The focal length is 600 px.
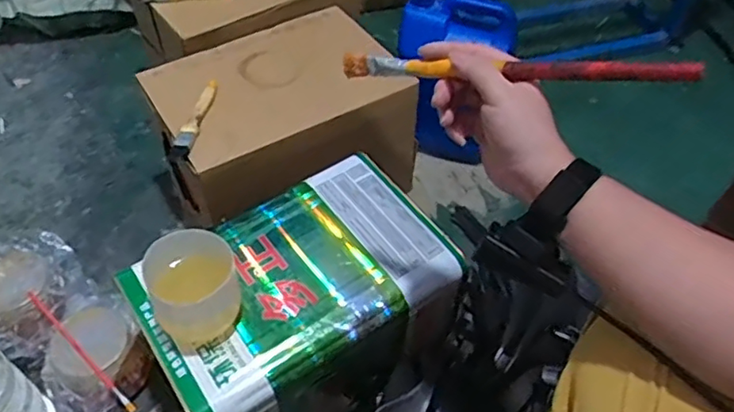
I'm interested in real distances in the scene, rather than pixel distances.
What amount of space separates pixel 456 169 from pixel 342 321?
1.682 ft

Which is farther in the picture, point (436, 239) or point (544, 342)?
point (544, 342)

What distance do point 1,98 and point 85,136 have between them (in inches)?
7.99

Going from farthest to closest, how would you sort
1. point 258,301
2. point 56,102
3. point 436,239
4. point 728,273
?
point 56,102, point 436,239, point 258,301, point 728,273

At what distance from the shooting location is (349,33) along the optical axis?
93.4cm

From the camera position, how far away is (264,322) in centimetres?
64.1

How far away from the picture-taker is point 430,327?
81.4cm

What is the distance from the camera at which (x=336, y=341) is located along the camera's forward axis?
64.5 cm

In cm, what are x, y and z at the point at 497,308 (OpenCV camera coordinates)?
(16.7, 13.2, 77.3)

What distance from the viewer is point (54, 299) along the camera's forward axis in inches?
32.59

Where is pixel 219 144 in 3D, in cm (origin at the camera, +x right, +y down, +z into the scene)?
(-19.5, -8.1, 79.8)

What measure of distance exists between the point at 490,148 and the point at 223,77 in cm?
53.7

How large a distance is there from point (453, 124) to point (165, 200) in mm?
702

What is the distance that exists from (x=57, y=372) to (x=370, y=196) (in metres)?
0.443

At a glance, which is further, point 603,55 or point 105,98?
point 603,55

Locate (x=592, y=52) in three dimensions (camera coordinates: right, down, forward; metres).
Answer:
(0.637, -0.434, 1.701)

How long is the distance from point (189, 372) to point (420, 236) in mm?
299

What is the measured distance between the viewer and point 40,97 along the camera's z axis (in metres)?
1.194

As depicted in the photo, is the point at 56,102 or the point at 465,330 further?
the point at 56,102

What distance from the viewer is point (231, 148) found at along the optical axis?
2.652 feet

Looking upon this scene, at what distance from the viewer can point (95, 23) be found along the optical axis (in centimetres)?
128.3

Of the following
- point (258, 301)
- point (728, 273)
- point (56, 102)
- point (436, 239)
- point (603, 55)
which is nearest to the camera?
point (728, 273)

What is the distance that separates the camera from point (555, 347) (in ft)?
2.729
